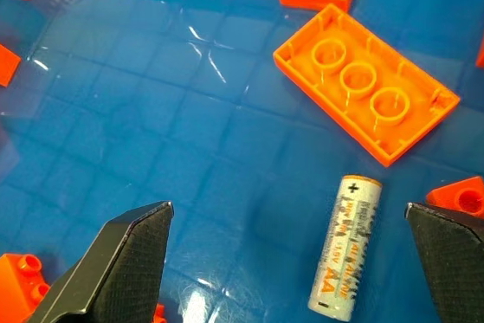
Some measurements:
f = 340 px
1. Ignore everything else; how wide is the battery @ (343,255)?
approximately 0.013 metres
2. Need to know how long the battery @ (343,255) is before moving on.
approximately 0.047 metres
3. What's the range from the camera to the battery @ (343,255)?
approximately 0.111 metres
